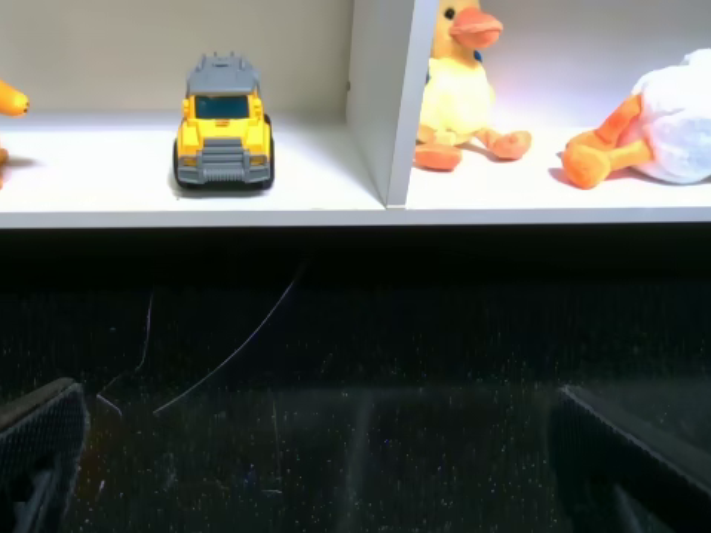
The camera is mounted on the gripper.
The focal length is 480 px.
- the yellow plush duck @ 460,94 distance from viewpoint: 33.5 cm
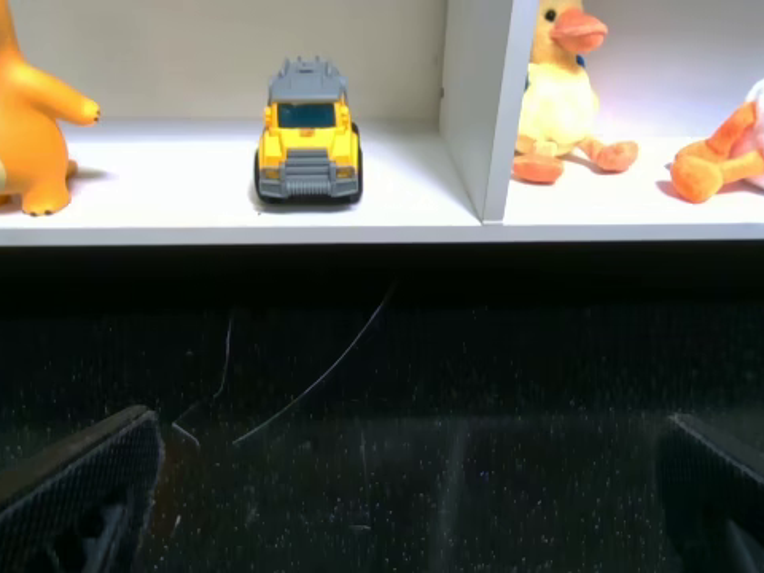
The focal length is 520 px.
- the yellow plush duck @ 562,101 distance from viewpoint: 33.6 cm
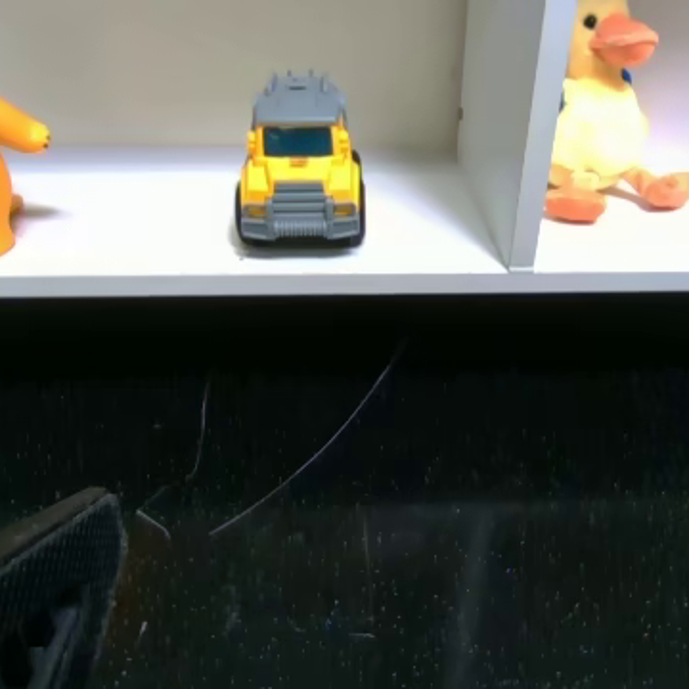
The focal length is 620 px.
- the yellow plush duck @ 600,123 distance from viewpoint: 33.6 cm
